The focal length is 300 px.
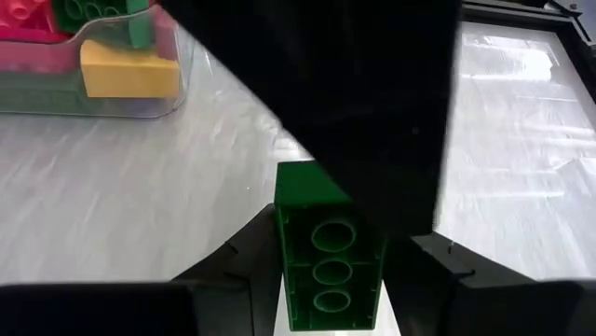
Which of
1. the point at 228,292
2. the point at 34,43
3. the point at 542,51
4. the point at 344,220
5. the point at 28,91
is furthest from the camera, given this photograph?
the point at 542,51

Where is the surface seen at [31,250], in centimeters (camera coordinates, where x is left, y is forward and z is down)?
(17.6, 19.7, 5.4)

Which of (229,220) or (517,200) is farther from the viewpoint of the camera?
(517,200)

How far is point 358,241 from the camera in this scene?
9.6cm

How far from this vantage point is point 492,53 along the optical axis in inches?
14.20

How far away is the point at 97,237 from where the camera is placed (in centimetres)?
20.7

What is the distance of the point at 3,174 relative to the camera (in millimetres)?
215

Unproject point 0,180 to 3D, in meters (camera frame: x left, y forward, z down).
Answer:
(0.212, 0.213, 0.009)

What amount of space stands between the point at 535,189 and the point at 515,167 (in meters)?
0.025

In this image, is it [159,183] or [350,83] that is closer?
[350,83]

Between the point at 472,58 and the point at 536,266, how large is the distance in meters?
0.234

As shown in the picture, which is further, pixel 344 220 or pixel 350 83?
pixel 344 220

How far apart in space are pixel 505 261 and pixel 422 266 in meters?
0.230

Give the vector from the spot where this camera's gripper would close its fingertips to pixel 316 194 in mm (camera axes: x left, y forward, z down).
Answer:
(6, -24, -11)

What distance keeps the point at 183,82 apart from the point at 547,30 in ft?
1.514

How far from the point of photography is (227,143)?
25.4 cm

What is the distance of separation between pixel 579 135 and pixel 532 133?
0.193 ft

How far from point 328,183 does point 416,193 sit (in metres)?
0.031

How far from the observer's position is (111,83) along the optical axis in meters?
0.214

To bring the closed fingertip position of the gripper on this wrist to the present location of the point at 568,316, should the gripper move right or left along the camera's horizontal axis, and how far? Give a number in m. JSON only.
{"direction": "right", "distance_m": 0.024}

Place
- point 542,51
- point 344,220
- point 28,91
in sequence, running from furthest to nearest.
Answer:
point 542,51
point 28,91
point 344,220

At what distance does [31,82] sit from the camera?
0.677 ft

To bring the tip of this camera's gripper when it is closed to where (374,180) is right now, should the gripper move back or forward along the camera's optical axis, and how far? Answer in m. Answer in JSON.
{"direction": "back", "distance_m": 0.049}

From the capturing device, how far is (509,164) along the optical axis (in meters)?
0.290

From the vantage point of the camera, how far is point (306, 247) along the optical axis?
0.096 metres

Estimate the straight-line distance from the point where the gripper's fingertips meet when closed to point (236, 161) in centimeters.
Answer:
15.4

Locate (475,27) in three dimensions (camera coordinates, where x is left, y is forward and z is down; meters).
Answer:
(-0.224, 0.379, -0.178)
